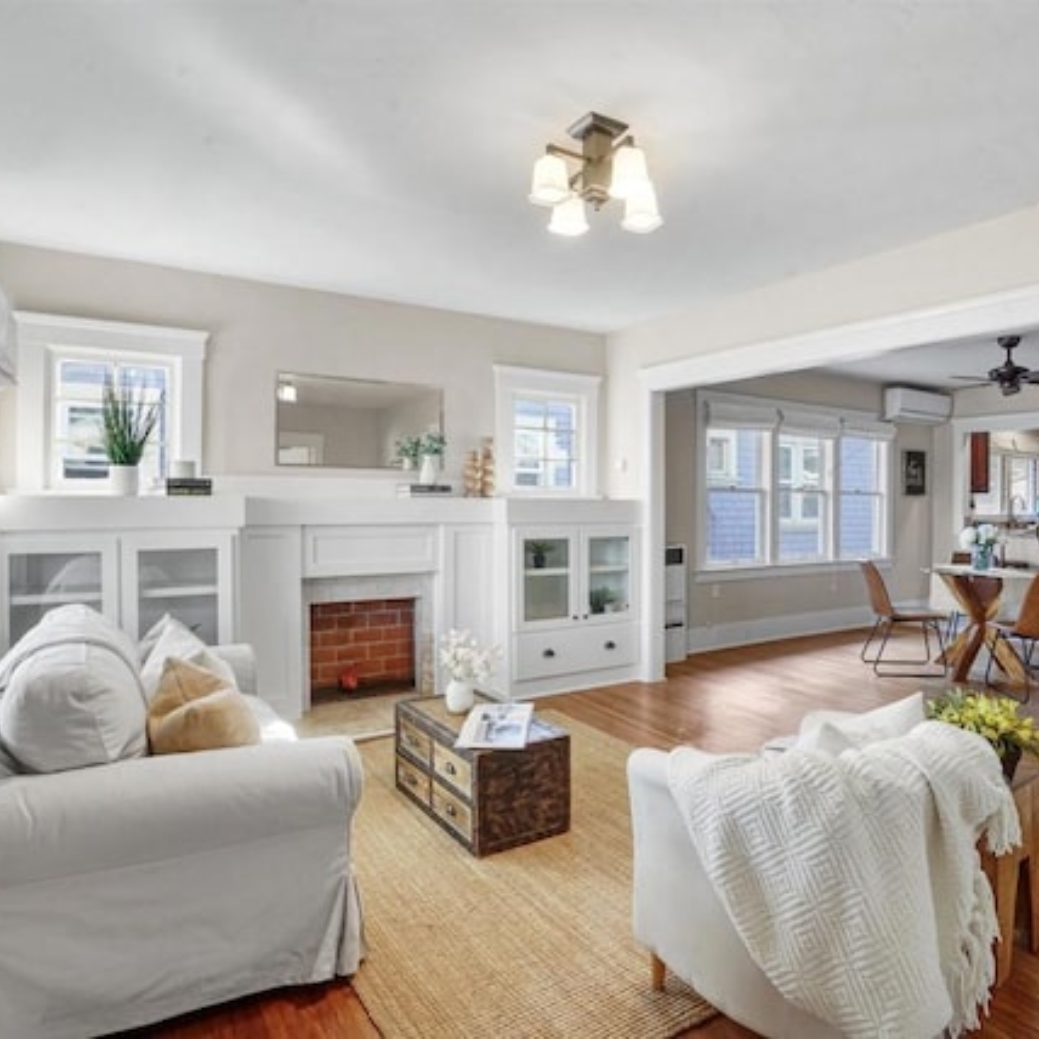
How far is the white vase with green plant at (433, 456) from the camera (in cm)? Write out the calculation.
Edge pixels: (435, 428), (424, 485)
Physical span ≈ 36.5 cm
Apparent span = √((435 - 424)² + (485 - 428)²) = 58 px
Focal length ≈ 750 px
Depth = focal length · physical span / apparent span = 750 · 36.5 / 58 = 472.0 cm
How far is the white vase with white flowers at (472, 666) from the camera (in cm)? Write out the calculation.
Edge pixels: (465, 630), (465, 714)
Physical span ≈ 35.9 cm
Apparent span = 714 - 630 = 84 px
Depth = focal length · physical span / apparent span = 750 · 35.9 / 84 = 320.5 cm
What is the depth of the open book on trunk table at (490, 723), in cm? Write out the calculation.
Edge pixels: (460, 727), (531, 727)
Physical span ≈ 26.6 cm
Apparent span = 531 - 460 = 71 px
Depth = focal length · physical span / apparent span = 750 · 26.6 / 71 = 281.0 cm
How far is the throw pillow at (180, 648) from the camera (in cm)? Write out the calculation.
Edge pixels: (144, 691), (205, 644)
Physical span ≈ 28.3 cm
Apparent span = √((205 - 144)² + (691 - 644)²) = 77 px
Depth = focal length · physical span / apparent span = 750 · 28.3 / 77 = 275.6 cm
